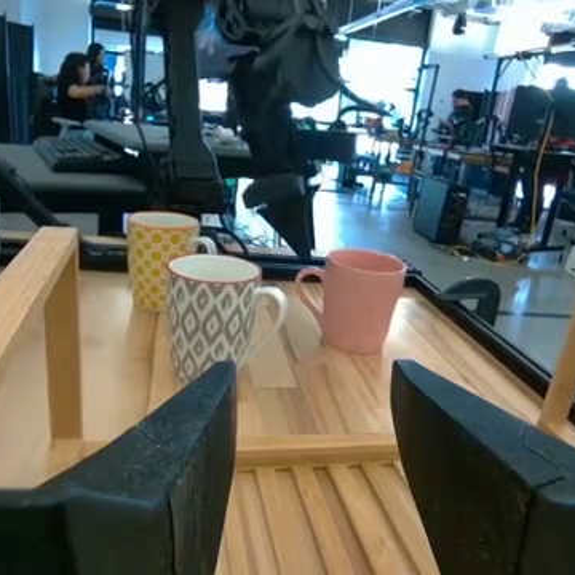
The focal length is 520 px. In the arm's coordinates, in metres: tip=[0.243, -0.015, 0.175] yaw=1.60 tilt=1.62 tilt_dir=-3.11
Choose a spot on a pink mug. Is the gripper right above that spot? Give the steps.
Pink mug: at (361, 277)
Where the gripper would land: below the image
Gap right in the image ≈ 0.100 m
Gap up in the image ≈ 0.428 m
Image right, in the arm's axes = (cos(yaw), sin(yaw)) = (cos(1.60), sin(1.60)) = (-0.029, 1.000)
Image up, in the arm's axes = (-sin(yaw), cos(yaw)) = (-1.000, -0.029)
Move = gap right × image right + gap up × image up = 0.100 × (-0.029, 1.000) + 0.428 × (-1.000, -0.029) = (-0.431, 0.088) m
Goal = tip + move = (0.243, -0.015) + (-0.431, 0.088) = (-0.188, 0.073) m
Distance to move = √((-0.431)² + 0.088²) = 0.440 m
Lined up (within 0.02 m)? 0.440 ≥ 0.02, so no
